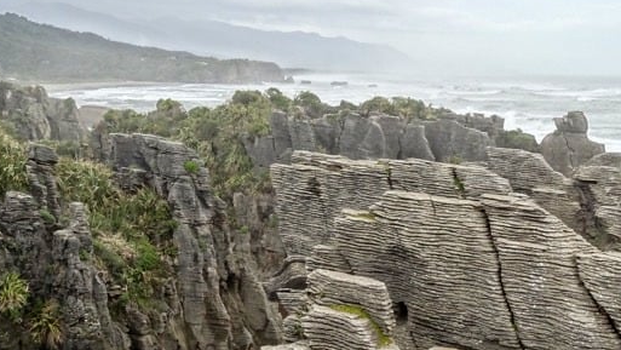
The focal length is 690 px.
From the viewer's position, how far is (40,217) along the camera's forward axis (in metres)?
21.3

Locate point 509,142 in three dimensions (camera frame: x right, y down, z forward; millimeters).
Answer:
(14342, -2360, 49142)

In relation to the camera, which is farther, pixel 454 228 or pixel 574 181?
pixel 574 181

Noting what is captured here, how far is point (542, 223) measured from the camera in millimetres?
14769

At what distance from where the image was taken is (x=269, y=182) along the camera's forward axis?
45487 mm

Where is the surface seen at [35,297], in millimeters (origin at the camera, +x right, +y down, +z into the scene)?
(-7996, 3577, 20497)

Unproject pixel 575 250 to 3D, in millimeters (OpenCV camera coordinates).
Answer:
(5637, 1594, 14319)

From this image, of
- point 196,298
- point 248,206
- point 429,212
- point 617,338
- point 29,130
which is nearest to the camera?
point 617,338

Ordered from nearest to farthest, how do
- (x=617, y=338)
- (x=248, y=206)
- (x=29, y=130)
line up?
(x=617, y=338), (x=248, y=206), (x=29, y=130)

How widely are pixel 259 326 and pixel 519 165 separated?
509 inches

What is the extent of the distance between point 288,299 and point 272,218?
923 inches

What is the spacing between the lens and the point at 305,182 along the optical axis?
21422 mm

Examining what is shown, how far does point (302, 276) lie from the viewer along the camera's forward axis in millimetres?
21629

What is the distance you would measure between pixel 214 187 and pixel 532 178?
1086 inches

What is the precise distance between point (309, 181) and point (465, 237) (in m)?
7.11

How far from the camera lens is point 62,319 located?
67.0 ft

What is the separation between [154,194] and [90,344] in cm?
847

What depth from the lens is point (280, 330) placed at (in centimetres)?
2902

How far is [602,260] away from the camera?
13579mm

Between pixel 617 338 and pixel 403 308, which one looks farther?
pixel 403 308

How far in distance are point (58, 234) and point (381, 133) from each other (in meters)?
28.6

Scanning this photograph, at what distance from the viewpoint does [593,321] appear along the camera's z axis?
13397 mm

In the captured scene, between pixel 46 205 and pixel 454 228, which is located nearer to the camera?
pixel 454 228
